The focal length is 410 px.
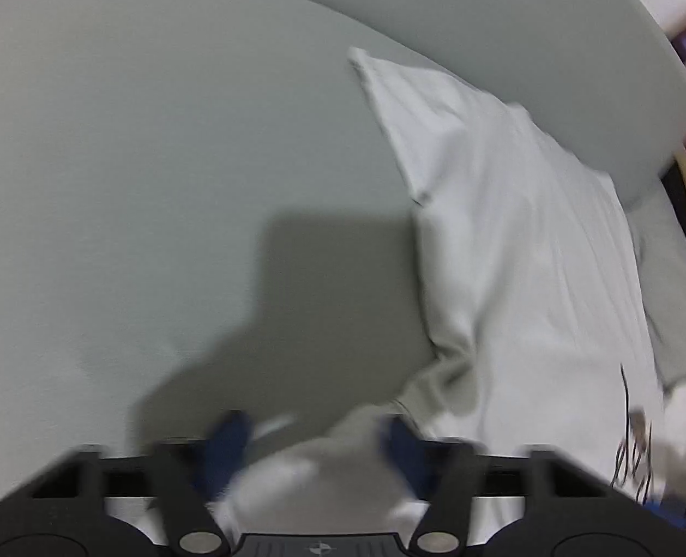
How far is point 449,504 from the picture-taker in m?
0.067

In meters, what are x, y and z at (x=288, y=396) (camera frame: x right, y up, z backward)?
(-0.019, -0.042, -0.139)

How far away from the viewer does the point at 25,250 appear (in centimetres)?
11.0

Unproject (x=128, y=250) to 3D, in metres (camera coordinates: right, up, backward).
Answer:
(-0.076, 0.012, -0.129)

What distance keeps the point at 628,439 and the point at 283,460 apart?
0.929ft

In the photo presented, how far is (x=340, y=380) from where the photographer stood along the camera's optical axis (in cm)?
15.1

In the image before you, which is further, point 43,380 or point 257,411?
point 257,411

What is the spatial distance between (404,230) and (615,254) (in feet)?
0.921

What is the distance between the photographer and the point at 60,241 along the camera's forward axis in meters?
0.118

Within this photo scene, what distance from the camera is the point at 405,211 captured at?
0.202 m

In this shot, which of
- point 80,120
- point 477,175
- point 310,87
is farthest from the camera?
point 477,175

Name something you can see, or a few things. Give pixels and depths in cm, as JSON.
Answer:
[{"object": "grey backrest", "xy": [428, 9], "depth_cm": 31.1}, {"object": "shirt", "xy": [510, 227], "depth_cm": 24.6}, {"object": "grey sofa seat", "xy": [101, 189], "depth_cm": 13.2}]

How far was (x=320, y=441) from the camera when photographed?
5.32 inches

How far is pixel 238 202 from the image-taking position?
0.158 meters

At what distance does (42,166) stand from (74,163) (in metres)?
0.014

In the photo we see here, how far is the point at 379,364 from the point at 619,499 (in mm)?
112

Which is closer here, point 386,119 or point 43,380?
point 43,380

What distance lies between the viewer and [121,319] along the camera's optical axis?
0.120 m
